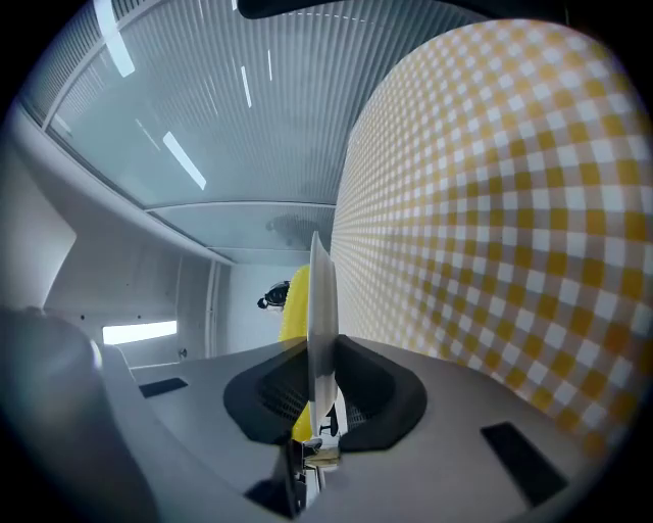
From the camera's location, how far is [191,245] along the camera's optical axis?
1745 millimetres

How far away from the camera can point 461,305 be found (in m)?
0.09

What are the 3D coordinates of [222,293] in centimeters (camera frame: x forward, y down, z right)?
(277.7, 68.3, -213.3)

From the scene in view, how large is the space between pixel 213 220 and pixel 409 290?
154.4 centimetres

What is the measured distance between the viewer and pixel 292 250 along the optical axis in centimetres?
206.8

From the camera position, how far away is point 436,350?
10.6 centimetres

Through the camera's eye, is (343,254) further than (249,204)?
No

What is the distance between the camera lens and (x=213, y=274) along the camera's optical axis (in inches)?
100.55

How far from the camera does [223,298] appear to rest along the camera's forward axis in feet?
9.17

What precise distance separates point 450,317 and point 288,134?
72.1 cm

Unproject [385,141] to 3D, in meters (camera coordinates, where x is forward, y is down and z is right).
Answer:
(0.210, -0.197, 0.096)

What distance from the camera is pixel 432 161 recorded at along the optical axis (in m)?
0.12

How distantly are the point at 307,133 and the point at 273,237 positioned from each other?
1.22 m

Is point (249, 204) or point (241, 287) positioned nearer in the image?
point (249, 204)

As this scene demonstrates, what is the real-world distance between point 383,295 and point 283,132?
667 mm

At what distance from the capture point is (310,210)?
1.07 meters

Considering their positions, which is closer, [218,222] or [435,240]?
[435,240]
